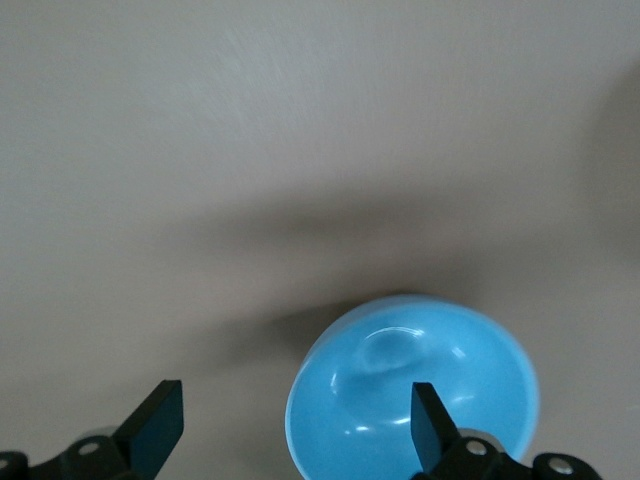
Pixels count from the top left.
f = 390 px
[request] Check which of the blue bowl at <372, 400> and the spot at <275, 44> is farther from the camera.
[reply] the blue bowl at <372, 400>
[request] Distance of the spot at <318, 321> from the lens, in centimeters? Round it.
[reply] 25 cm
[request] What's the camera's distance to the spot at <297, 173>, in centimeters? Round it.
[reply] 22 cm
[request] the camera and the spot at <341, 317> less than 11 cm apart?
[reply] no
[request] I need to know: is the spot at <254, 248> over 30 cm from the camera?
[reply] no
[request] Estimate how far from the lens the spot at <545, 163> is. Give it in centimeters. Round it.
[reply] 23 cm
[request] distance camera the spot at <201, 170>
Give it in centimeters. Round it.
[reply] 22 cm
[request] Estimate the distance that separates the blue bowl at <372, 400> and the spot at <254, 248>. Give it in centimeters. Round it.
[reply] 13 cm
